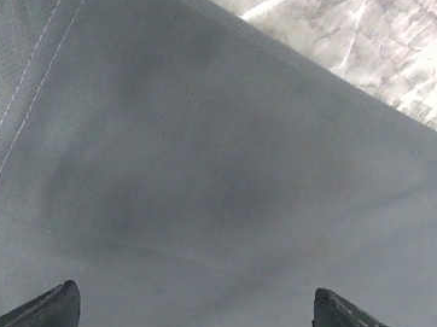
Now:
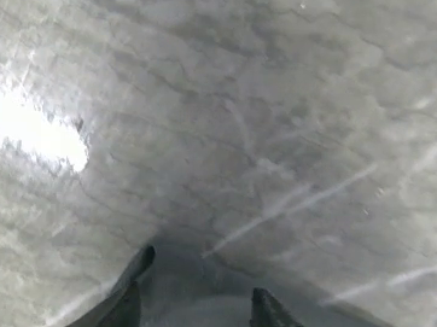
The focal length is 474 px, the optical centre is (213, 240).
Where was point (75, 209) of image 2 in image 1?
out of view
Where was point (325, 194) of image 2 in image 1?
out of view
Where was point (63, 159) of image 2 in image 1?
out of view
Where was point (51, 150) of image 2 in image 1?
out of view
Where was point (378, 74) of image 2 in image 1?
out of view
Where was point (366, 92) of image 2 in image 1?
out of view
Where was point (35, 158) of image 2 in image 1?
out of view
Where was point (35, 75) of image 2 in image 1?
out of view
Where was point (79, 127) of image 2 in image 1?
out of view
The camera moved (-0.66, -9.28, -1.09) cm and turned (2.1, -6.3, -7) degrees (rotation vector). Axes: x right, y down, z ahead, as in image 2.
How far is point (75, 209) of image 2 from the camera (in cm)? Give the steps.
Match in image 1: out of view, so can't triangulate
Estimated depth ≈ 15.2 cm
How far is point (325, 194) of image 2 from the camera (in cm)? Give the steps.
Match in image 1: out of view, so can't triangulate
Estimated depth ≈ 15.8 cm
